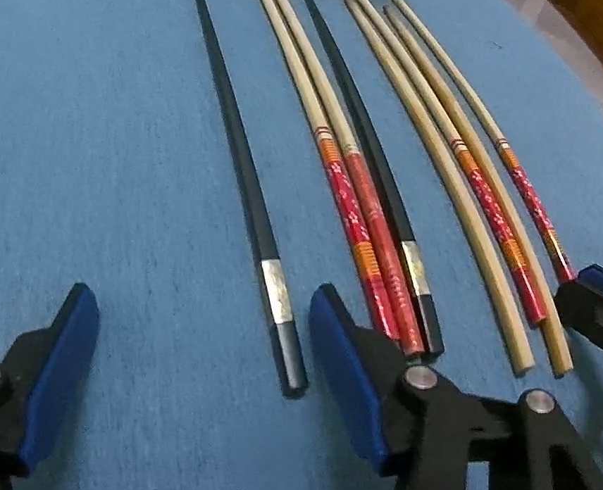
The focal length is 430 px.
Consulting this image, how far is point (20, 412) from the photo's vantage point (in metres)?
0.063

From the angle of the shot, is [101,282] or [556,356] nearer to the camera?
[101,282]

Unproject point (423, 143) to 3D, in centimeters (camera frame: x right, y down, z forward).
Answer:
(5.6, -4.3, 18.4)

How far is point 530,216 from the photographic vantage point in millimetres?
179

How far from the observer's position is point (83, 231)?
0.409ft

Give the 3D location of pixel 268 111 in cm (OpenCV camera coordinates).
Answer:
(-1.3, -5.5, 17.3)

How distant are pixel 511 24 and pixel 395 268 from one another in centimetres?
29.2

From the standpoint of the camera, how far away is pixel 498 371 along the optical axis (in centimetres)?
13.4

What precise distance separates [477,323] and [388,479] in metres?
0.061

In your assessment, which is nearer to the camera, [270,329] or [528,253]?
[270,329]

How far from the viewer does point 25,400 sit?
66mm

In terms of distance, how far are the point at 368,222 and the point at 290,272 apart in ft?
0.117

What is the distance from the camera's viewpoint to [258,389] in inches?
4.50

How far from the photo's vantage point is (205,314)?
0.122m

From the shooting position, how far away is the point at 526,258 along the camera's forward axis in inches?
6.29

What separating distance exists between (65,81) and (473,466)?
0.214m

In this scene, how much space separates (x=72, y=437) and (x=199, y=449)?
3.3 centimetres

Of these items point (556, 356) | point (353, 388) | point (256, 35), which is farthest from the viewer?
point (256, 35)

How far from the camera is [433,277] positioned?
14.8 cm

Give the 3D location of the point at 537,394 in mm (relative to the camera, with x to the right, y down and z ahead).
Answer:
(52, 33, 80)

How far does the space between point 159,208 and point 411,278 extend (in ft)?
0.284

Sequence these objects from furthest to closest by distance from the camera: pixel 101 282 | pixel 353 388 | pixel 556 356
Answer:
pixel 556 356 > pixel 101 282 > pixel 353 388
